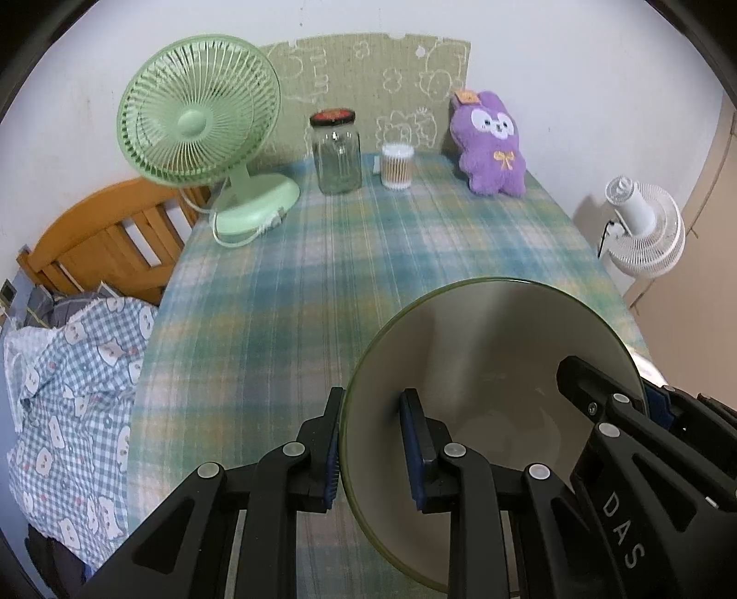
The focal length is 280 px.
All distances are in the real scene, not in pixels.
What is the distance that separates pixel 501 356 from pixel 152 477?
345 mm

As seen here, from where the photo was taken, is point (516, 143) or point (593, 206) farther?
point (593, 206)

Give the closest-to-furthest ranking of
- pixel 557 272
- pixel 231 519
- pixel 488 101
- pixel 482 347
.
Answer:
1. pixel 231 519
2. pixel 482 347
3. pixel 557 272
4. pixel 488 101

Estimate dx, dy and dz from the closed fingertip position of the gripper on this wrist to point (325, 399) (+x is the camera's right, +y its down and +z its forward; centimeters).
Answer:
(-4.3, 3.9, 12.6)

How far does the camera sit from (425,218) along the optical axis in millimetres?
399

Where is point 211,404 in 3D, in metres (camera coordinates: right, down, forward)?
(-0.166, 0.087, 0.252)

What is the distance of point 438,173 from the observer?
18.86 inches

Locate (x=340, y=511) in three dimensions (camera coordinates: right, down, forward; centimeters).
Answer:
(-2.6, 16.1, 20.0)

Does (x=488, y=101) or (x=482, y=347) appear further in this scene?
(x=488, y=101)

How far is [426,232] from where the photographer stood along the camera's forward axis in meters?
0.381

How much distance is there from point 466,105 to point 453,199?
0.190 metres

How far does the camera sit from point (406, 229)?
1.262 feet

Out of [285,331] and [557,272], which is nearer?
[285,331]

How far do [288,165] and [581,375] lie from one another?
0.588 meters

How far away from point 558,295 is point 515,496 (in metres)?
0.088

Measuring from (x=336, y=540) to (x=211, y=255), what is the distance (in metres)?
0.403

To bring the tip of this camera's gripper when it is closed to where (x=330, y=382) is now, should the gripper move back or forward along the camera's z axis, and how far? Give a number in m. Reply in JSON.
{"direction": "forward", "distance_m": 0.135}

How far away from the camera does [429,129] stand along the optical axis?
0.465m

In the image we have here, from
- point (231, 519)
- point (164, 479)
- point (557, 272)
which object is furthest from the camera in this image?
point (557, 272)

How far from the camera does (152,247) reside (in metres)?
0.564

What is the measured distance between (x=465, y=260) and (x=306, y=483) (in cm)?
33.8

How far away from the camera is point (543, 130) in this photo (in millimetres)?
443

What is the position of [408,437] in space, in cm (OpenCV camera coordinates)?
(1.2, 3.9, 8.9)

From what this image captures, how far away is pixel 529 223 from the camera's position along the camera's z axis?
0.399m

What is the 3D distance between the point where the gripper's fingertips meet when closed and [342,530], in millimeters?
156

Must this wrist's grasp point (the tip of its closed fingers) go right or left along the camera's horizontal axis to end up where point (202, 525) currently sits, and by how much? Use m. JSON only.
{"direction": "left", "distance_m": 0.039}

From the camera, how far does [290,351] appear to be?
11.22 inches
